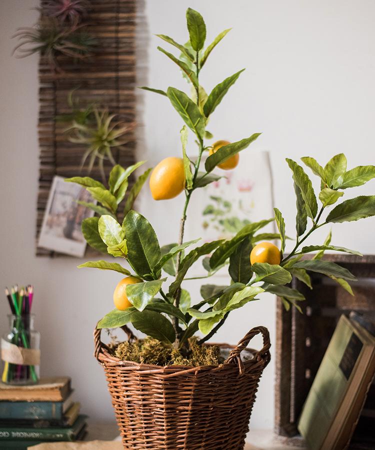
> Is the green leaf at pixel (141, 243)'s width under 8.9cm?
yes
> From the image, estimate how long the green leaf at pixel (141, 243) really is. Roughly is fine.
approximately 10cm
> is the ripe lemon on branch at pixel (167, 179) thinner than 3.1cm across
no
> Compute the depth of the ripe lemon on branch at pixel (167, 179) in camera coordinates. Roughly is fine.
approximately 123cm
